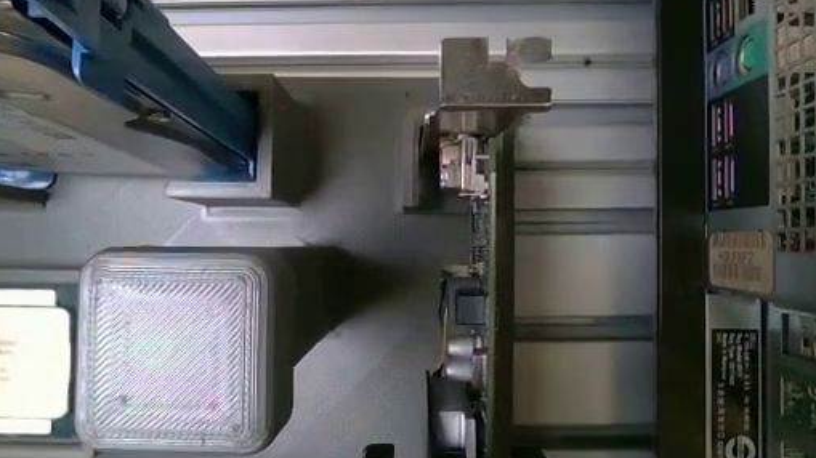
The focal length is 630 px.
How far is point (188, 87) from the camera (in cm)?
14.3
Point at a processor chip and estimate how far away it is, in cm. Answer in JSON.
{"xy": [8, 365], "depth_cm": 21.2}
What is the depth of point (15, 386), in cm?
21.2
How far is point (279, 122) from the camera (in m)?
0.20
